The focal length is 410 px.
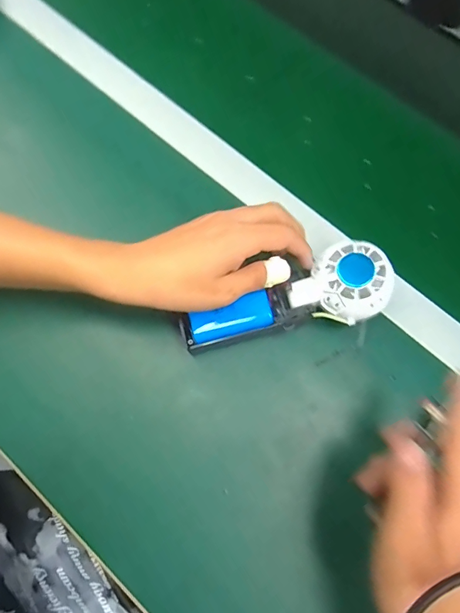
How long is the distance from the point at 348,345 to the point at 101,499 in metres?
0.309

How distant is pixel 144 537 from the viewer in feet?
1.377

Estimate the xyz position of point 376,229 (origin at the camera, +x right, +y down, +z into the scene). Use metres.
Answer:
(0.180, -0.095, 0.502)

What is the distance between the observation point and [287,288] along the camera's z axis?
1.083 ft

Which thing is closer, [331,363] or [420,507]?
[420,507]

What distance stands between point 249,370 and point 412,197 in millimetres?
302

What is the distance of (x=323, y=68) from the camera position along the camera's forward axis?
453mm

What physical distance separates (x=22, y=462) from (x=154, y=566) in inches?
6.95

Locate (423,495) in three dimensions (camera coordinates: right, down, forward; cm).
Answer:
(10.7, 10.5, 22.7)

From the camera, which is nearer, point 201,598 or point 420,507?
point 420,507

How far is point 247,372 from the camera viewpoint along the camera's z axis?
0.352 m

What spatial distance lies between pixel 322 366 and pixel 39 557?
316 mm

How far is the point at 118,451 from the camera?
0.457 meters

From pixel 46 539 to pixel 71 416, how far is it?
0.121m

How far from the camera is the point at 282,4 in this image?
530 mm

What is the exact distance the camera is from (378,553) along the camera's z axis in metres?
0.221

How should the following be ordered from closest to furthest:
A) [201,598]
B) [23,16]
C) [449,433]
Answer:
[449,433]
[201,598]
[23,16]

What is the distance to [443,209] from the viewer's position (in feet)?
1.580

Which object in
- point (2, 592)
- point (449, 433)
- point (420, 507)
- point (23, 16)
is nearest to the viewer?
point (420, 507)

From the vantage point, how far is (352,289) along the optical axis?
31.0 cm

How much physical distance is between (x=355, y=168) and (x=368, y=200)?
0.042 metres

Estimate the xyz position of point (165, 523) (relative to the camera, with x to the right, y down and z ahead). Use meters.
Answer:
(-0.067, 0.224, 0.423)
